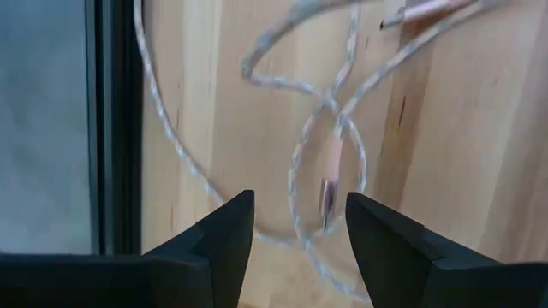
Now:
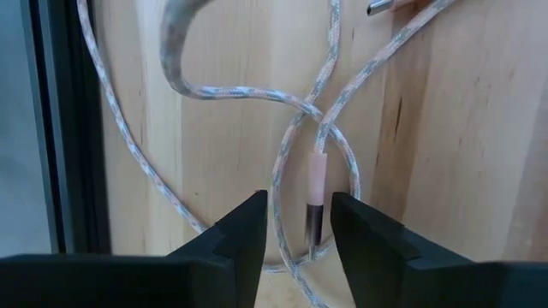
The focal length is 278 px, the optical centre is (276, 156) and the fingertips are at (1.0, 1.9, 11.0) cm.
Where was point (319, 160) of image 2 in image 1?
[336, 145]
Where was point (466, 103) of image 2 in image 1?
[458, 106]
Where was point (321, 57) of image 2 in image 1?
[340, 60]
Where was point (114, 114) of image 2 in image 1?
[155, 102]
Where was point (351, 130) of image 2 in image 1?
[362, 123]
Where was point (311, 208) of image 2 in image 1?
[325, 184]
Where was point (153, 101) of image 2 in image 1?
[191, 92]
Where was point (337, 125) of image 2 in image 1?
[352, 118]
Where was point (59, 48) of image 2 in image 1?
[115, 44]
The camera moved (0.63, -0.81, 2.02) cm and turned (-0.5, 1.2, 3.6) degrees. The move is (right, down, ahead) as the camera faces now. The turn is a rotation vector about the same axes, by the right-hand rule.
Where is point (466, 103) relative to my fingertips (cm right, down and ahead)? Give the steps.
Same point in image 1: (458, 106)
Lens distortion: small
Corrected for the turn = (458, 106) rotated by (0.5, -1.2, -3.6) degrees = (447, 93)
Disparity in x = 447 - 466 = -19 px
Pixels from centre = 447 - 276 = 171 px
Depth = (focal length · move right - pixels from centre · move ahead) / disparity = (278 · 0.63 - 171 · 2.02) / (-19) = (175.14 - 345.42) / (-19) = -170.28 / (-19) = 9.0 cm
Right of the camera = (x - centre x) · depth / focal length = (466 - 276) · 9.0 / 278 = 6.2 cm
Down from the camera = (y - centre y) · depth / focal length = (103 - 156) · 9.0 / 278 = -1.7 cm
From the fingertips = (right, down, depth) - fingertips = (6.2, -1.7, 9.0) - (1.0, 1.9, 11.0) = (5.2, -3.6, -2.0) cm
Between the fingers? no
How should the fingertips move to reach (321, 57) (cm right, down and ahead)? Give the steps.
Same point in image 1: (340, 60)
Lens distortion: small
Corrected for the turn = (340, 60) rotated by (0.5, -1.2, -3.6) degrees = (328, 54)
Disparity in x = 328 - 321 = 7 px, too small to triangulate
Estimated depth ≈ 10.1 cm
Right of the camera = (x - centre x) · depth / focal length = (321 - 276) · 10.1 / 278 = 1.6 cm
Down from the camera = (y - centre y) · depth / focal length = (57 - 156) · 10.1 / 278 = -3.6 cm
From the fingertips = (right, down, depth) - fingertips = (1.6, -3.6, 10.1) - (1.0, 1.9, 11.0) = (0.6, -5.5, -0.9) cm
Between the fingers? no
